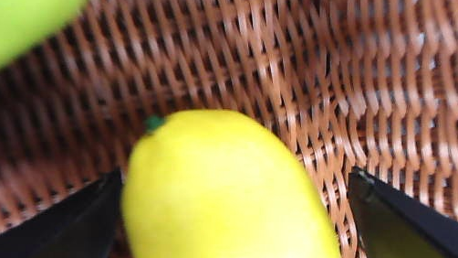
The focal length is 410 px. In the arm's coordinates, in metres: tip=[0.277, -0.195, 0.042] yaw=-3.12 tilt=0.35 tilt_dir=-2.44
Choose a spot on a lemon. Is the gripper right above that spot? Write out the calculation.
Lemon: pixel (230, 227)
Where the gripper would land: (236, 182)
Error right in the image ≈ -0.009 m
Error up in the image ≈ -0.002 m
Image right, in the arm's axes = (cos(yaw), sin(yaw)) = (cos(-3.12), sin(-3.12)) = (-1.000, -0.022)
Image up, in the arm's axes = (-sin(yaw), cos(yaw)) = (0.022, -1.000)
Move = error right * image right + error up * image up = -0.009 * (-1.000, -0.022) + (-0.002) * (0.022, -1.000) = (0.009, 0.002) m
Goal = tip + move = (0.277, -0.195) + (0.009, 0.002) = (0.286, -0.193) m
Distance to move = sqrt(0.009^2 + 0.002^2) = 0.009 m
Lined up (within 0.02 m)? 0.009 < 0.02, so yes
